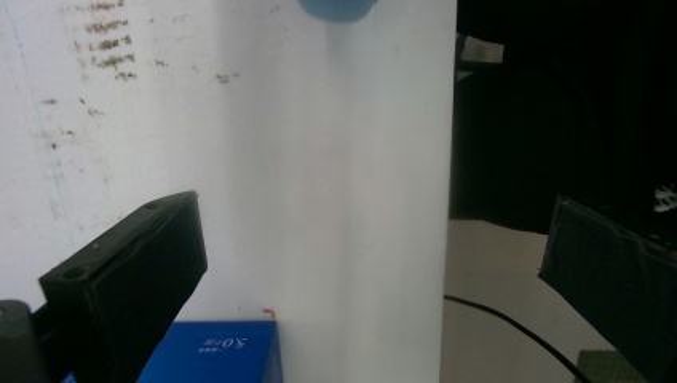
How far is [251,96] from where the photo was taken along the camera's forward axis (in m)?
0.25

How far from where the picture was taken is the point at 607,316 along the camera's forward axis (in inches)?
2.87

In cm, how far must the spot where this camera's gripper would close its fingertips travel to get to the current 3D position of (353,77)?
15.8

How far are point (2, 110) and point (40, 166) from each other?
0.04m

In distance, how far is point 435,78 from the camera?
24.5 centimetres

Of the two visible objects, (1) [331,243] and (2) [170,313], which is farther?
(1) [331,243]

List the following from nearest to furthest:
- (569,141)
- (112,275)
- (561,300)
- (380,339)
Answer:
1. (112,275)
2. (380,339)
3. (569,141)
4. (561,300)

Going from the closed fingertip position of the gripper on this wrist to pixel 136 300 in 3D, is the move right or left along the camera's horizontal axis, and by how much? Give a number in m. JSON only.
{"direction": "left", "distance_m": 0.048}

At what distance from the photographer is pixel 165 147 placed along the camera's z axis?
255 mm

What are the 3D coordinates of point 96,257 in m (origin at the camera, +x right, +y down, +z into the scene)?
(-0.043, 0.012, 0.061)

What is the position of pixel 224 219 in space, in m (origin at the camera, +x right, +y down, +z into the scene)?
(-0.089, 0.021, 0.269)

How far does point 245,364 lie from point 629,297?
0.782ft

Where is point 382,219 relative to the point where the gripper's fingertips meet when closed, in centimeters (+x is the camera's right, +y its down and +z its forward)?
(2.4, 1.4, 15.7)

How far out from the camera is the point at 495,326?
1.07 m

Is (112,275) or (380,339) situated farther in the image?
(380,339)

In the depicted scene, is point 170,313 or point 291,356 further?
point 291,356

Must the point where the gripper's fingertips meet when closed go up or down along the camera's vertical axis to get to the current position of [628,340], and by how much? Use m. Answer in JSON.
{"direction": "down", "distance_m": 0.022}

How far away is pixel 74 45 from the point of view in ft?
0.78

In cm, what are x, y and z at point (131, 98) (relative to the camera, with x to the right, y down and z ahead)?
(-14.8, -6.7, 24.6)

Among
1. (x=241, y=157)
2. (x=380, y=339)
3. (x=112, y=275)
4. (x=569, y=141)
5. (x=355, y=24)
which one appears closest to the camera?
(x=112, y=275)

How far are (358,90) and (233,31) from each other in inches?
3.71

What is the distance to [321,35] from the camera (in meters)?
0.24

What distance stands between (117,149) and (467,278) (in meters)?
0.98

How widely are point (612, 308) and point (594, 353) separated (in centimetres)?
136.3

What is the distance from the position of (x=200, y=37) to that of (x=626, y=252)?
0.26m

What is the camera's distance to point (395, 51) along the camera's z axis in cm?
24.0

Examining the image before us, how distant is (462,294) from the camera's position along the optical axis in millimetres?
1037
